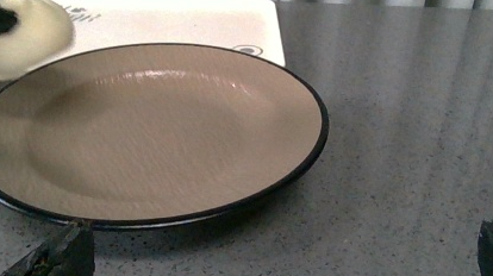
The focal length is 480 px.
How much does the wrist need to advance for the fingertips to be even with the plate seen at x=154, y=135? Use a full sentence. The forward offset of the plate seen at x=154, y=135 from the gripper's fingertips along the tool axis is 207 millimeters.
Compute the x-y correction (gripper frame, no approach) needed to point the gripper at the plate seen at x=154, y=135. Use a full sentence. The alignment correction needed for the plate seen at x=154, y=135 in the gripper's frame is 67 millimeters left and 100 millimeters down.
